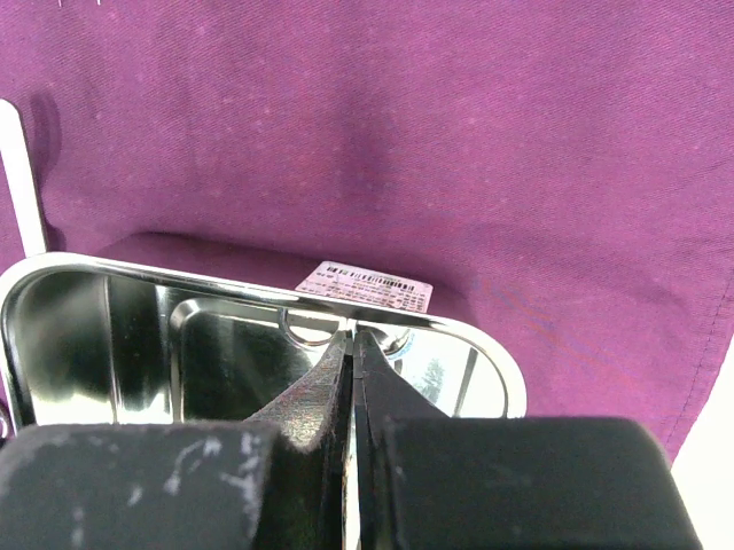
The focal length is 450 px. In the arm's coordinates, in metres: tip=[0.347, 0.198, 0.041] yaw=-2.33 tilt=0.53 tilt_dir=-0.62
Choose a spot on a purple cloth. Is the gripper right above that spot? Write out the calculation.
Purple cloth: at (523, 157)
Spot straight below the gripper: (361, 313)
Error right in the picture ~ 0.052 m
Error up in the picture ~ 0.059 m
Picture right, in the arm's axes = (cos(yaw), sin(yaw)) = (cos(-2.33), sin(-2.33)) = (-0.688, -0.725)
Picture up, in the arm's axes = (-sin(yaw), cos(yaw)) = (0.725, -0.688)
Move = error right * picture right + error up * picture up = 0.052 * (-0.688, -0.725) + 0.059 * (0.725, -0.688) = (0.007, -0.078) m
Goal = tip + move = (0.347, 0.198) + (0.007, -0.078) = (0.354, 0.120) m
Distance to move = sqrt(0.007**2 + (-0.078)**2) = 0.078 m
Lined up (within 0.02 m)? 0.078 >= 0.02, so no
